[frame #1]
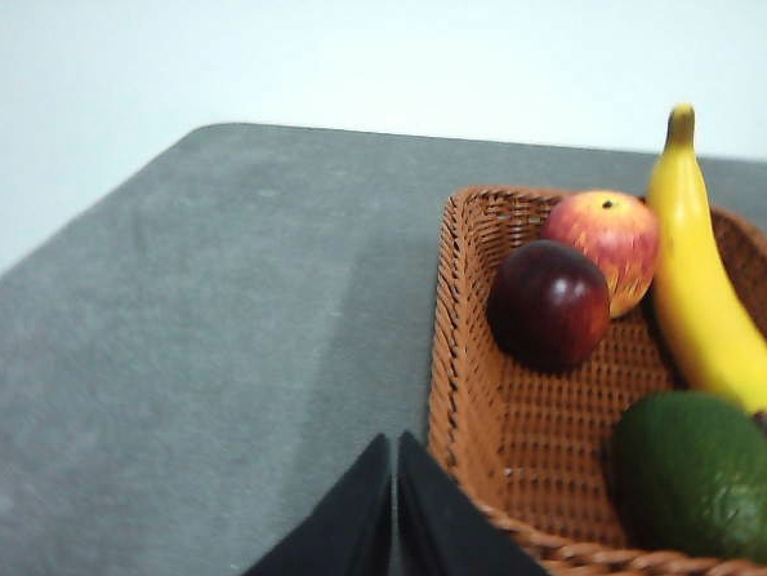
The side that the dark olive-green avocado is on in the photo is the right.
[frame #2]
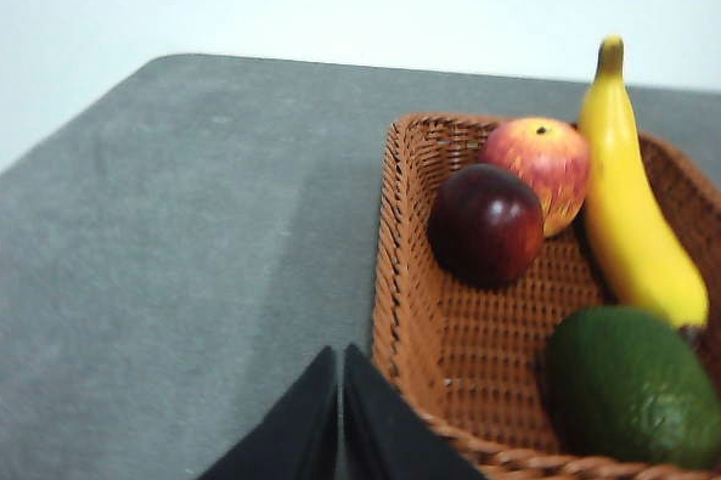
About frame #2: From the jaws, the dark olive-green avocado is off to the right as seen in the photo.
